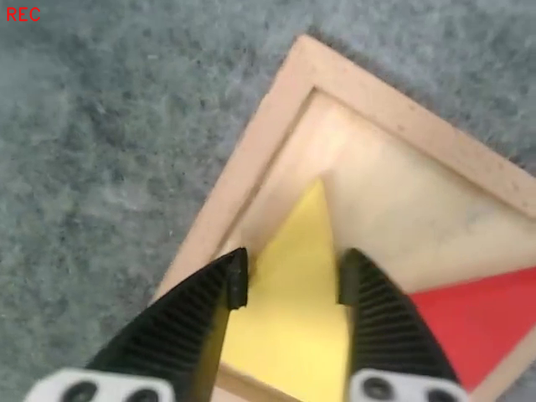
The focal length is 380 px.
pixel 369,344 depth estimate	8.7 cm
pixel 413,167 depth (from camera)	11.2 cm
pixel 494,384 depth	13.4 cm
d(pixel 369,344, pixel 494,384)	7.9 cm
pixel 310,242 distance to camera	12.0 cm
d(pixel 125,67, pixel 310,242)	7.4 cm
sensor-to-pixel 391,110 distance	10.5 cm
